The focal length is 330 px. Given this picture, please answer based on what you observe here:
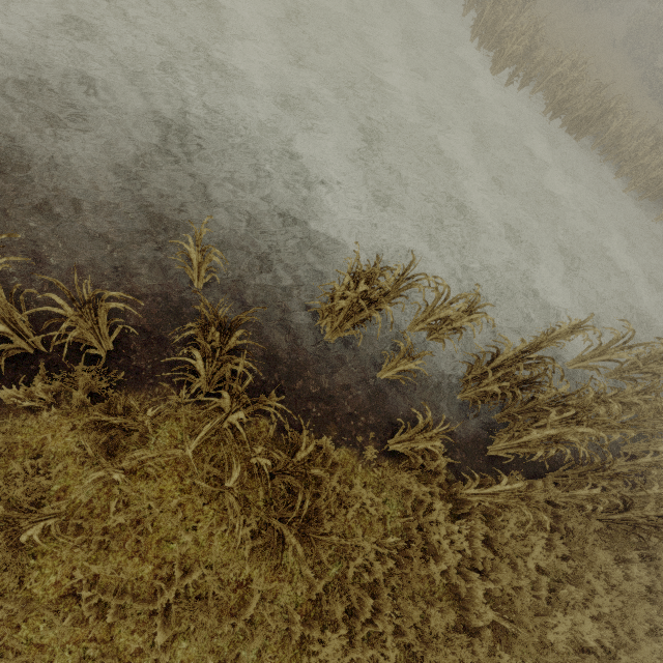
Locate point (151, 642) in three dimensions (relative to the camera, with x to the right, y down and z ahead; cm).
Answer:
(-190, 329, 350)

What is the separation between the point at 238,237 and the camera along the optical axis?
6109 millimetres

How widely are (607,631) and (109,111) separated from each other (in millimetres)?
12260

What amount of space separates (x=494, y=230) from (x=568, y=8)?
86.1 ft

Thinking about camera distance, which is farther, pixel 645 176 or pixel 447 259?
pixel 645 176

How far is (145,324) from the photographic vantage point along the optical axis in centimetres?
482

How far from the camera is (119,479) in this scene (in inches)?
129

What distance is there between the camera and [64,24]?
6.66 meters

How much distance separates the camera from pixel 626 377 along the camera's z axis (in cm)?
822

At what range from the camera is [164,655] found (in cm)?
341

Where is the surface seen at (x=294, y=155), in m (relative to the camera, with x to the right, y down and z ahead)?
(-0.85, -4.07, 7.68)

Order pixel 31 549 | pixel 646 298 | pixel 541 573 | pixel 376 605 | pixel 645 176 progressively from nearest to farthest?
1. pixel 31 549
2. pixel 376 605
3. pixel 541 573
4. pixel 646 298
5. pixel 645 176

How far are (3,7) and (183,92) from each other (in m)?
3.29

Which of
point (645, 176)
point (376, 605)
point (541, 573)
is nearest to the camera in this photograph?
point (376, 605)

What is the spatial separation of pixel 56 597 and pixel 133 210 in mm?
5206

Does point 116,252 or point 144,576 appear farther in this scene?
point 116,252

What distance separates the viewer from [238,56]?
8.43m

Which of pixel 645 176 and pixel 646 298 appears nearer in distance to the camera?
pixel 646 298

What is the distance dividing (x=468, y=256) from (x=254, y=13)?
927 centimetres

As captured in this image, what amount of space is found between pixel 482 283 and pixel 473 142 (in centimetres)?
620

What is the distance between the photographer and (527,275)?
30.5ft

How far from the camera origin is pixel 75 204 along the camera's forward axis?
519 centimetres

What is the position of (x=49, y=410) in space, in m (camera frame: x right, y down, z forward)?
(-3.40, 0.96, 4.00)
